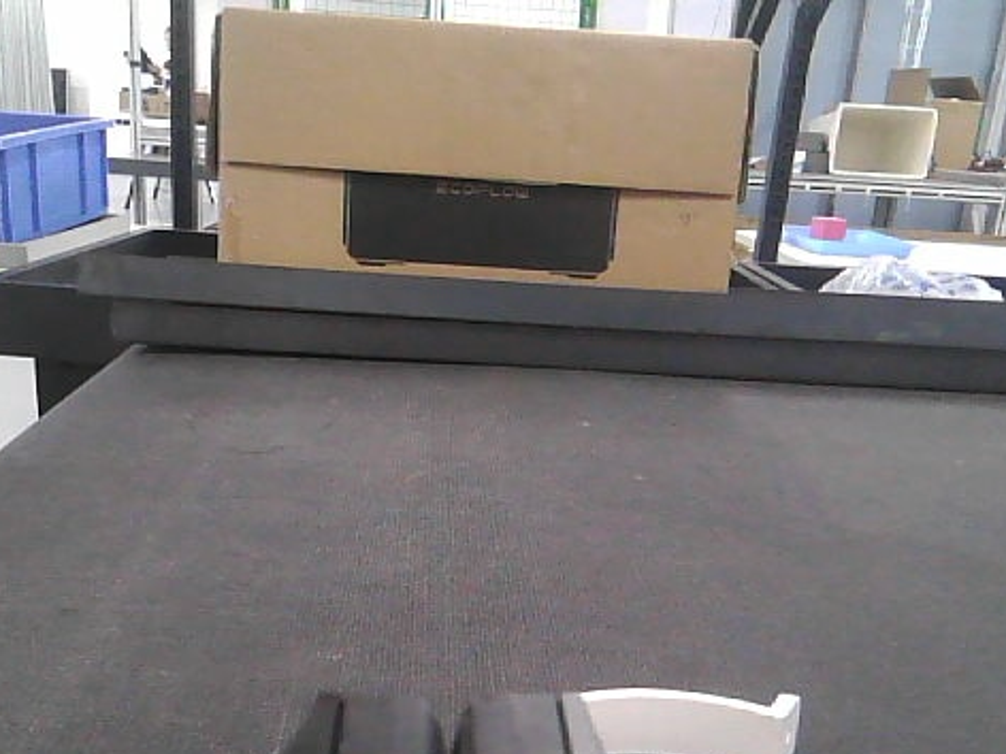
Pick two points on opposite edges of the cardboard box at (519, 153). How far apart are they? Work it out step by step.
Actual size ~ 44.3 cm
Opposite edges: (220, 134), (741, 168)
Size in the image = sqrt((741 - 220)**2 + (168 - 134)**2) = 522 px
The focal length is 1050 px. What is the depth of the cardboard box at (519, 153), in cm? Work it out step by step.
Depth = focal length * actual size / size in the image = 1050 * 44.3 / 522 = 89.1 cm
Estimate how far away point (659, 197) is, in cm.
90.9
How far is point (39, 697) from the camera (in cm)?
41.1
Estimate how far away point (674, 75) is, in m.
0.88
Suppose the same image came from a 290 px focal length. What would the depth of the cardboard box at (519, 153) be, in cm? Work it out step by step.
Depth = focal length * actual size / size in the image = 290 * 44.3 / 522 = 24.6 cm
